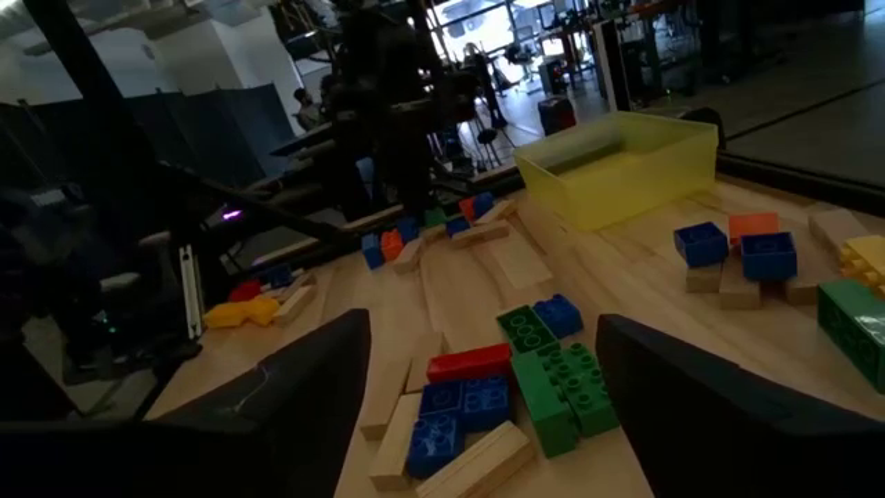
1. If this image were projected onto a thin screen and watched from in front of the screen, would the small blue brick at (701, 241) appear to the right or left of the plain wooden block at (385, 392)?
Right.
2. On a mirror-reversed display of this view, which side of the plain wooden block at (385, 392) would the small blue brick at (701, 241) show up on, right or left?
Left.
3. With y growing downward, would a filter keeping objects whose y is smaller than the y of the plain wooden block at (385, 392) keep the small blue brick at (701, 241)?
Yes.
